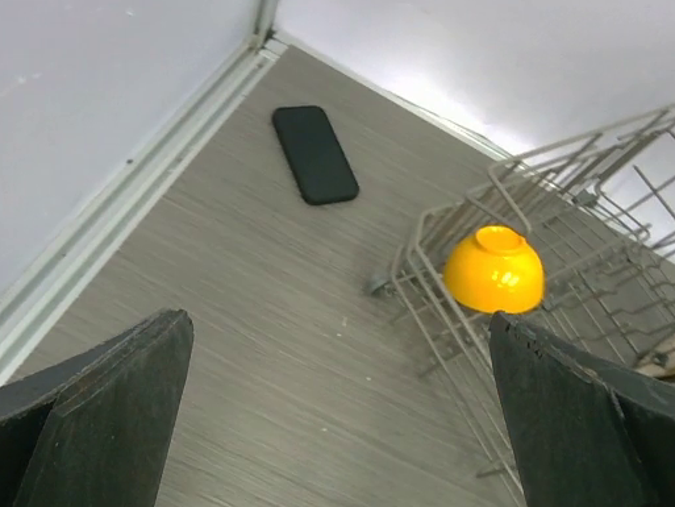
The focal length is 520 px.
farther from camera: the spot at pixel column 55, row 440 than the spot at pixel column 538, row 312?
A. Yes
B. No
B
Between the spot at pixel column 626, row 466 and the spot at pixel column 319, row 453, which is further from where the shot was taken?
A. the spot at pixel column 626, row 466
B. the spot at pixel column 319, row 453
B
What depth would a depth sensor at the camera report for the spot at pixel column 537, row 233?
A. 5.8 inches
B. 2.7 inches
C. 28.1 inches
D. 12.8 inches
C
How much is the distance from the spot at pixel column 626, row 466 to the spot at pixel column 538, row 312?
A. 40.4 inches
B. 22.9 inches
B
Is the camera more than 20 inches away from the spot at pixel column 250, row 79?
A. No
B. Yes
B
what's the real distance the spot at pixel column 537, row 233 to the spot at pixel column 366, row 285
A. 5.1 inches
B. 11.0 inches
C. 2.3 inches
B
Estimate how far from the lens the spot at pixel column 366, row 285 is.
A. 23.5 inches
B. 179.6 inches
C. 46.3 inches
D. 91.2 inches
A
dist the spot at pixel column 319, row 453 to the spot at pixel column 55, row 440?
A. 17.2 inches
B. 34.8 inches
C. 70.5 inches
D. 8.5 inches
A
